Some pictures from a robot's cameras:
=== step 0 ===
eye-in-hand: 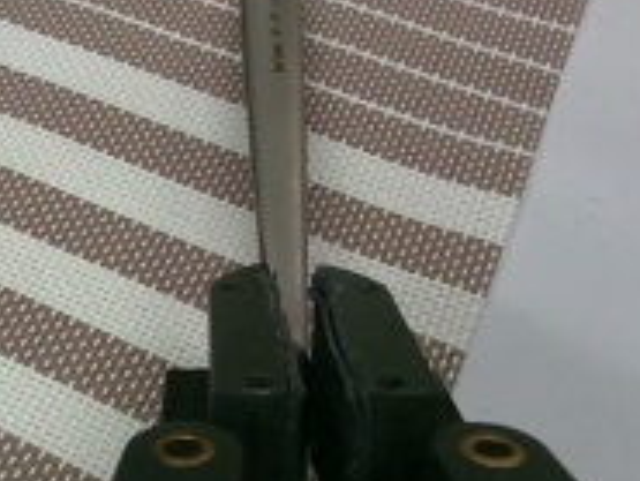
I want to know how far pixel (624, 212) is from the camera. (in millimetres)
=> 153 millimeters
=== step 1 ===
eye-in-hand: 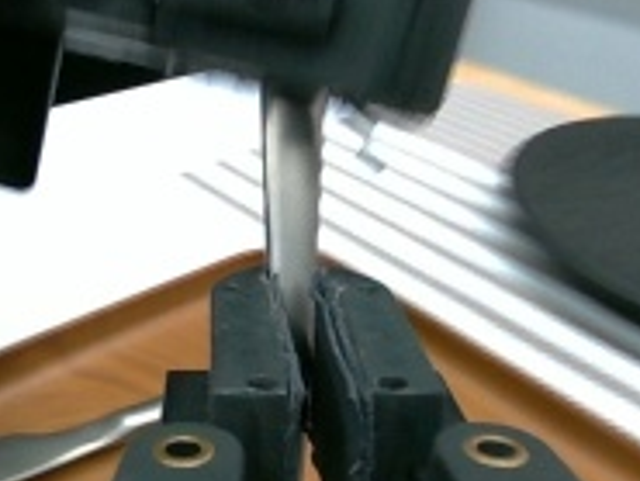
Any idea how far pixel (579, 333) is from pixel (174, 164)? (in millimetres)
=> 212 millimeters
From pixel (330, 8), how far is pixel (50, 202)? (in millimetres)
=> 274 millimeters
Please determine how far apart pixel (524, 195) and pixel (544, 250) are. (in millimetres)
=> 26 millimeters
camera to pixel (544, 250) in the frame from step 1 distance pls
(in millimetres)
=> 345 millimeters
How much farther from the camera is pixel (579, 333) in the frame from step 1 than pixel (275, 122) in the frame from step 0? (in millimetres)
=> 162 millimeters
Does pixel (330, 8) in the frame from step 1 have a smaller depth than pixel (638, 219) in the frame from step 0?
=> yes
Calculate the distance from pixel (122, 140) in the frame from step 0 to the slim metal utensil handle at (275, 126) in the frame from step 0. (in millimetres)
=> 34 millimeters
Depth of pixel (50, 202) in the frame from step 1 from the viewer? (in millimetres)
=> 349 millimeters
